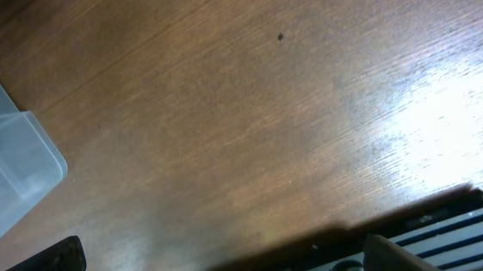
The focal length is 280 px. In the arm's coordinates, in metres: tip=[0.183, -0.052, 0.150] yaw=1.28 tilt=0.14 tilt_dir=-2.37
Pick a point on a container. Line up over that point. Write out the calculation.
Container: pixel (5, 162)
Spot straight below the gripper: (241, 124)
Error right in the image ~ -0.245 m
Error up in the image ~ -0.049 m
Image right, in the arm's axes = (cos(yaw), sin(yaw)) = (cos(1.28), sin(1.28)) = (0.287, 0.958)
Image up, in the arm's axes = (-sin(yaw), cos(yaw)) = (-0.958, 0.287)
Move = error right * image right + error up * image up = -0.245 * (0.287, 0.958) + (-0.049) * (-0.958, 0.287) = (-0.023, -0.249) m
New position = tip + move = (0.183, -0.052) + (-0.023, -0.249) = (0.160, -0.301) m
Length of the move = sqrt((-0.023)**2 + (-0.249)**2) = 0.250 m
Lined up before moving (within 0.02 m)? 0.250 >= 0.02, so no
